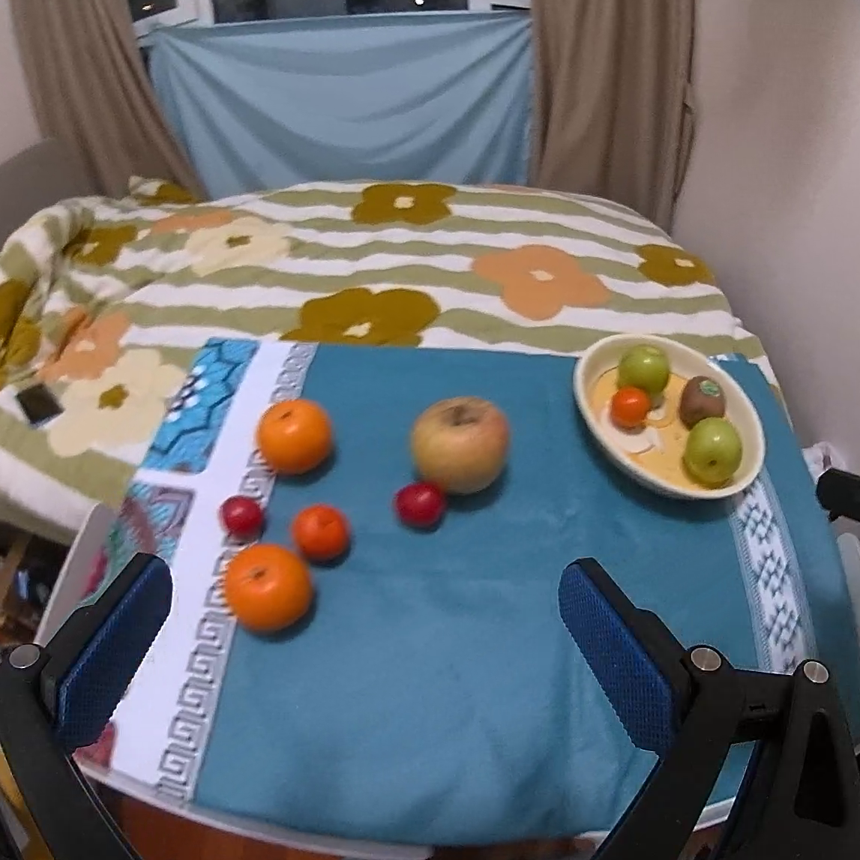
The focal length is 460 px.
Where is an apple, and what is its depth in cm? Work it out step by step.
Position in the image: (459, 436)
Edge pixels: (411, 445), (507, 445)
Apparent size = 507 − 411 = 96 px
Physical size ≈ 6.8 cm
Depth = focal length × physical size / apparent size = 460 × 6.8 / 96 = 32.6 cm
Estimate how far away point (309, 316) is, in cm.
84.8
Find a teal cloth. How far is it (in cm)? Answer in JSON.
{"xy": [435, 707], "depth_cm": 24.3}
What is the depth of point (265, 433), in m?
0.347
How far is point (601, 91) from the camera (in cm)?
100.2
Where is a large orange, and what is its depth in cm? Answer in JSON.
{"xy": [268, 585], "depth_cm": 26.4}
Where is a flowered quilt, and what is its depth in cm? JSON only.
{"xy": [101, 298], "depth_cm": 94.7}
